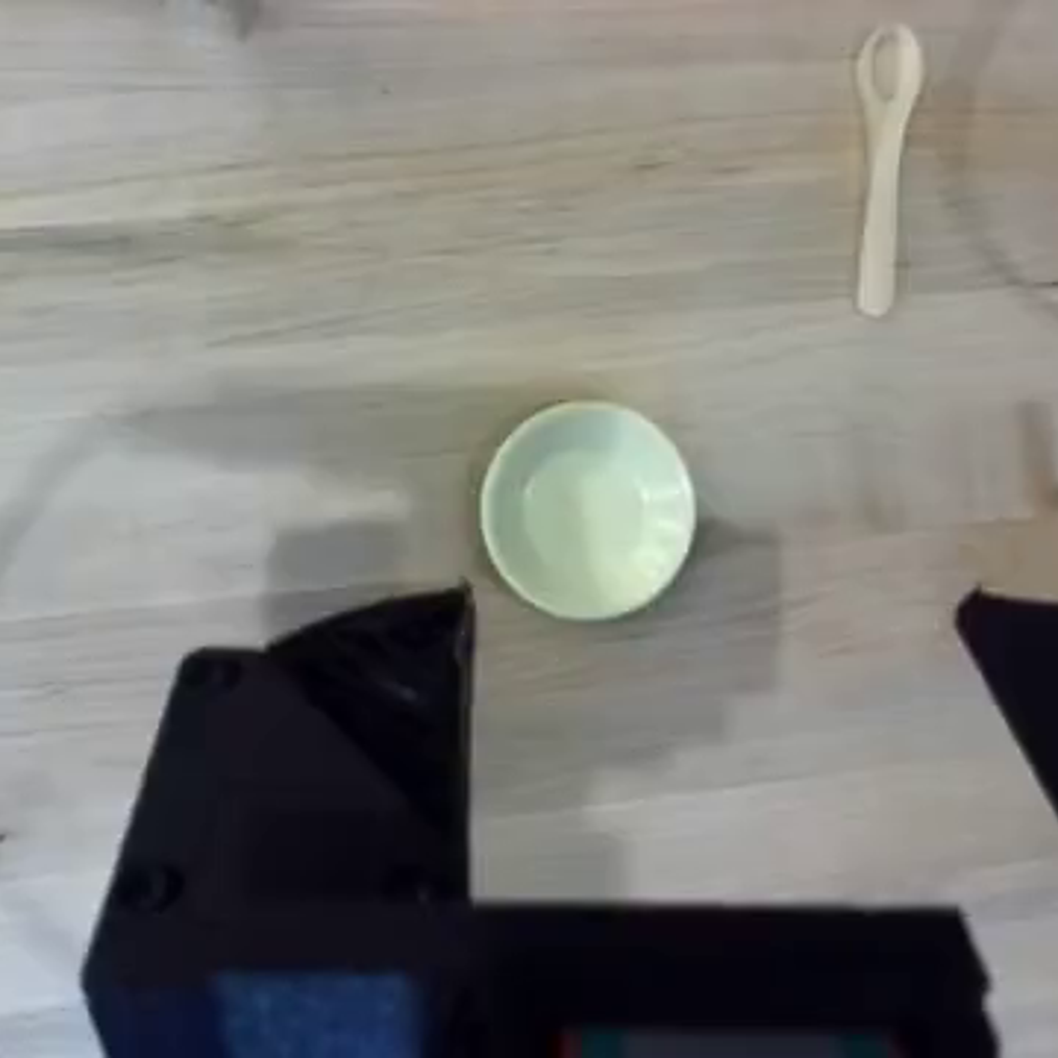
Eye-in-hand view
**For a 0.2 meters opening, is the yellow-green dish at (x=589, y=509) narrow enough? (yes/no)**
Yes.

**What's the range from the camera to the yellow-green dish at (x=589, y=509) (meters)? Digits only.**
0.40

